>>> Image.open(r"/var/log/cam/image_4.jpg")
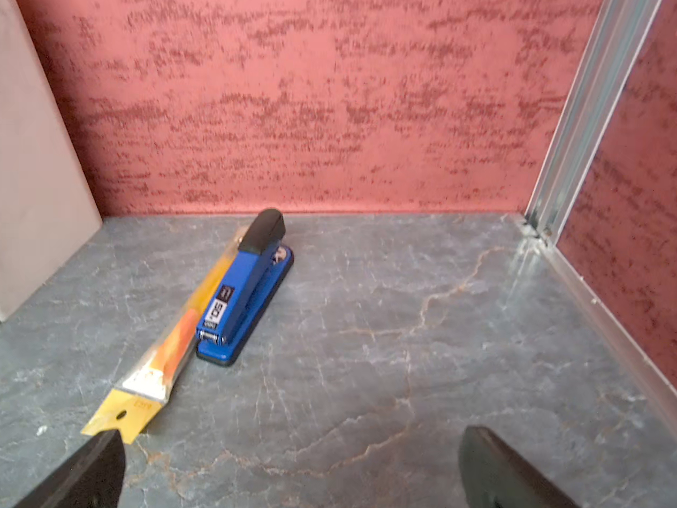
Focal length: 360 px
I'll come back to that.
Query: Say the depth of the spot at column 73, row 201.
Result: 389 millimetres.
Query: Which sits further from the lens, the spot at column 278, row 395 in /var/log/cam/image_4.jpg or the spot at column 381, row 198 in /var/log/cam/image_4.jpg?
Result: The spot at column 381, row 198 in /var/log/cam/image_4.jpg.
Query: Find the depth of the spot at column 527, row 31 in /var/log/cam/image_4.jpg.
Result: 407 millimetres.
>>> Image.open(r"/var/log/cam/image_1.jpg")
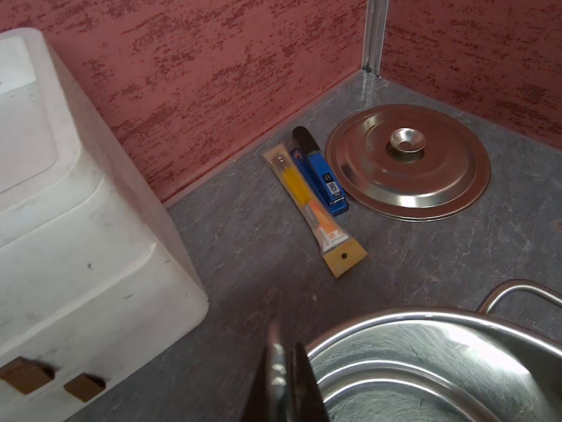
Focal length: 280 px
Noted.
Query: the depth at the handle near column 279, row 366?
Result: 83 millimetres.
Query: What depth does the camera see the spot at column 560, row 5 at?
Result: 402 millimetres.
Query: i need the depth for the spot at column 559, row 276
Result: 342 millimetres.
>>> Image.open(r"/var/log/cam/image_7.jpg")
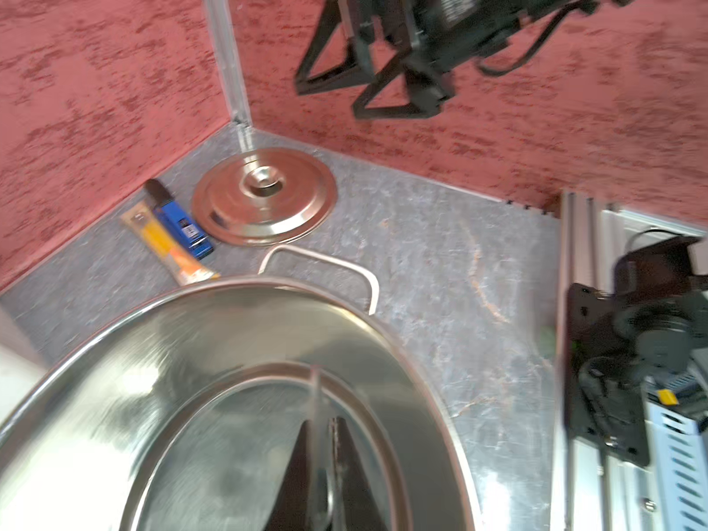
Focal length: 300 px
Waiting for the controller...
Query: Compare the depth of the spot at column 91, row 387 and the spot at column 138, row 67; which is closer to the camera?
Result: The spot at column 91, row 387.
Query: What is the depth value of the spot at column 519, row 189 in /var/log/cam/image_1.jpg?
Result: 416 millimetres.
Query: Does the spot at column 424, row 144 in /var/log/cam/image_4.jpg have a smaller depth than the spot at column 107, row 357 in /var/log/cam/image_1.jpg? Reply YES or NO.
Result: NO.
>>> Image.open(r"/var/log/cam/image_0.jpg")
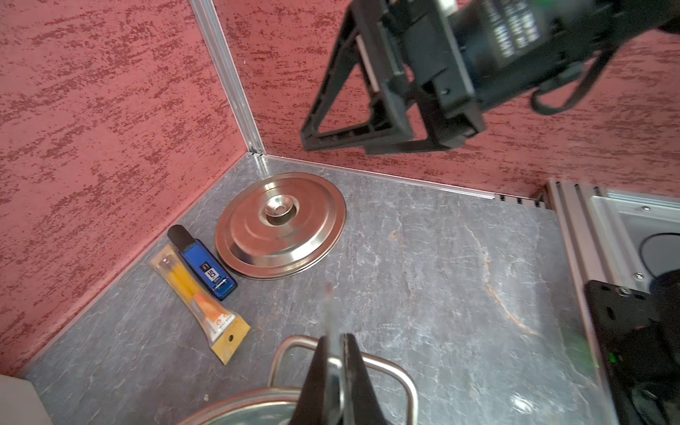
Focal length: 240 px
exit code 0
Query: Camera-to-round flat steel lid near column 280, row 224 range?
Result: 457 millimetres.
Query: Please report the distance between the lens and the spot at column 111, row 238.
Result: 439 millimetres.
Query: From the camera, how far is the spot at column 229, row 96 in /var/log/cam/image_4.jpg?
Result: 414 millimetres.
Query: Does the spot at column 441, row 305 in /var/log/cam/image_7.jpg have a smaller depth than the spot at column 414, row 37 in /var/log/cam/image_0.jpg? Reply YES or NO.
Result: NO.
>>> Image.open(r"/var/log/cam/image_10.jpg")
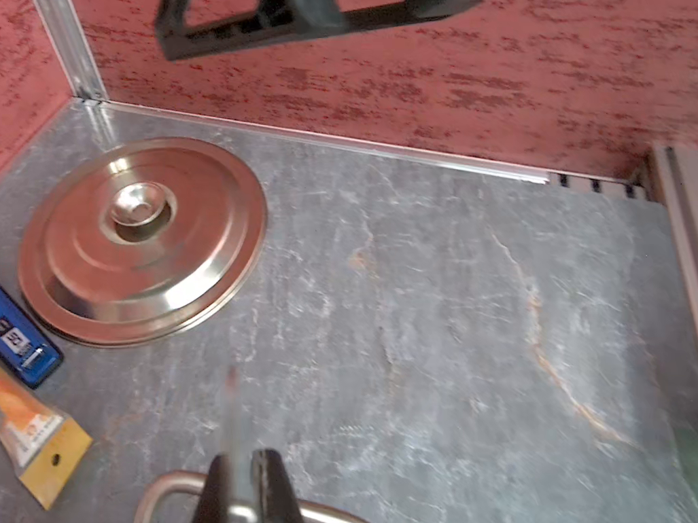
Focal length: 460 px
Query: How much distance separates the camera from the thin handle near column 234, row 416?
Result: 357 millimetres.
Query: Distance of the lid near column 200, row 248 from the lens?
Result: 428 millimetres.
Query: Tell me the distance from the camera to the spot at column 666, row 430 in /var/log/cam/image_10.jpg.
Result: 386 millimetres.
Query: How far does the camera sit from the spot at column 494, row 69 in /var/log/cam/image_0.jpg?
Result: 122 millimetres.
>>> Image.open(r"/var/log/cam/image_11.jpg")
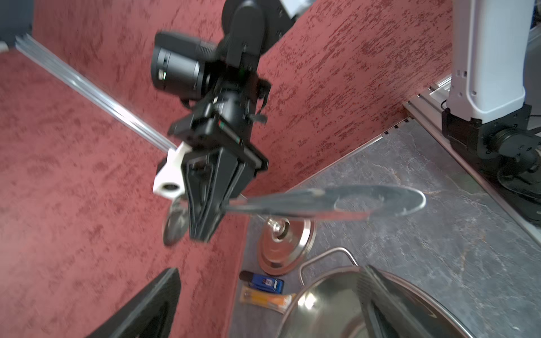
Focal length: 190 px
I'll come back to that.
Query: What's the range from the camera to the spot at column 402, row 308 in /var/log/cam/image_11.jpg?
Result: 66 millimetres.
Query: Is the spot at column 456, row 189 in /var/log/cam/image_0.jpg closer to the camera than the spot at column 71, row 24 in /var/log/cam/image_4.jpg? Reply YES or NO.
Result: NO.
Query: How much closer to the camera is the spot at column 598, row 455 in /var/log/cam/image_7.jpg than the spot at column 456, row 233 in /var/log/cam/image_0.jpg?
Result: 93 millimetres.
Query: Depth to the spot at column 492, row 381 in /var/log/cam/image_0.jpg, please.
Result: 281 millimetres.
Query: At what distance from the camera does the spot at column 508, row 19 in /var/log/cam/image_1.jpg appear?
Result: 455 millimetres.
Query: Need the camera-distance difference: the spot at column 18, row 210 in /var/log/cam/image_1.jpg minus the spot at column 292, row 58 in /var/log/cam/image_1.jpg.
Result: -370 millimetres.
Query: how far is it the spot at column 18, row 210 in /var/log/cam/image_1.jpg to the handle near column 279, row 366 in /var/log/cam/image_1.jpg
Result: 178 millimetres.
